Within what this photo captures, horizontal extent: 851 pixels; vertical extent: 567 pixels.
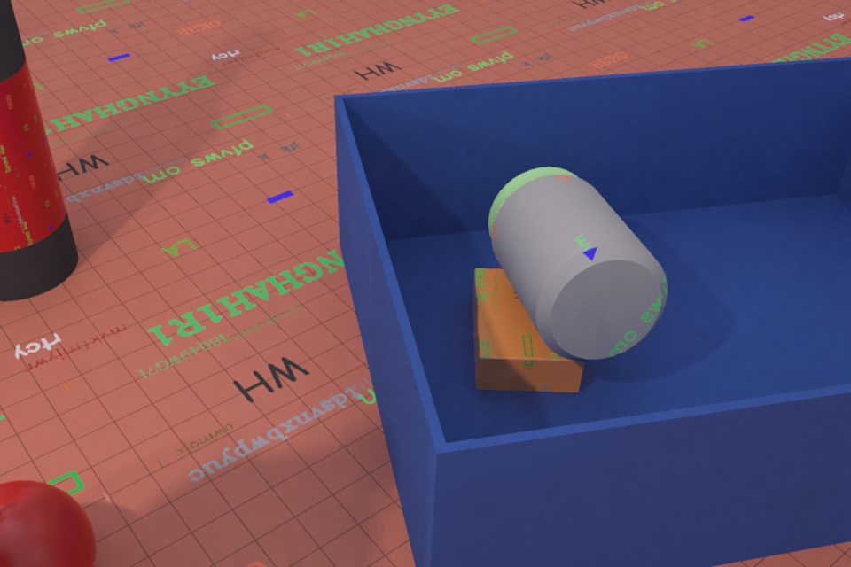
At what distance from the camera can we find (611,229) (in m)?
0.493

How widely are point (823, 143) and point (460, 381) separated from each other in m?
0.352

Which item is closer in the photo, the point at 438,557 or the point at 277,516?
the point at 438,557

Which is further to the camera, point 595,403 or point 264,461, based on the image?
point 595,403

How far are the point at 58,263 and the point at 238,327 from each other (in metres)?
0.132

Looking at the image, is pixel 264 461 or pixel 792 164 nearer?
pixel 264 461

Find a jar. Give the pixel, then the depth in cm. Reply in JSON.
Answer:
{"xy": [575, 266], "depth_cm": 47.6}

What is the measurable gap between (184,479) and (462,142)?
28.5 centimetres

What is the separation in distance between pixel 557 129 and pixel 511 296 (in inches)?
5.25

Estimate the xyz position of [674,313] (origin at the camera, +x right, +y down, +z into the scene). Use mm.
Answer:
(166, 20, 613)

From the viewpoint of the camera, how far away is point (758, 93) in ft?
2.142

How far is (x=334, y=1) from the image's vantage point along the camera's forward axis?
1.004 metres

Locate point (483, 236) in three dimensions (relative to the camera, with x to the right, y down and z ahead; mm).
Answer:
(42, -35, 673)

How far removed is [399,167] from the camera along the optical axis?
628 millimetres

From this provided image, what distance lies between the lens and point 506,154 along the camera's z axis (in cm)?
64.0

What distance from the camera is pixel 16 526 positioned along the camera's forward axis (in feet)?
1.310

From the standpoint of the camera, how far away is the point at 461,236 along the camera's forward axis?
26.45 inches

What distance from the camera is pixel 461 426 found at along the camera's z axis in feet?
1.739
